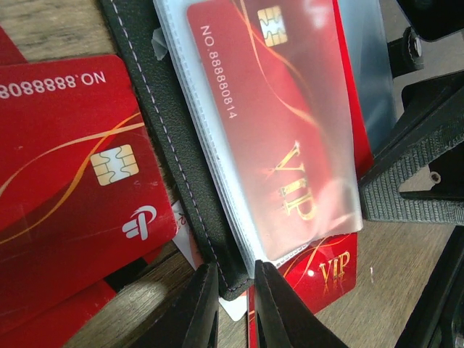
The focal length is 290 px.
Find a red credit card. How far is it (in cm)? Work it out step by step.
Pixel: (85, 209)
Opposite edges: (88, 58), (88, 286)
Apparent size = 286 - 58 = 228 px
Actual size ≈ 5.8 cm
Depth = focal length · actual size / apparent size = 290 · 5.8 / 228 = 7.4 cm
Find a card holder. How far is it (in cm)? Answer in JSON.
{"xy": [133, 21], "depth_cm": 7.5}
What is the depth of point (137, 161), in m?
0.079
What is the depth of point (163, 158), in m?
0.086
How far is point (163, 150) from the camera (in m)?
0.084
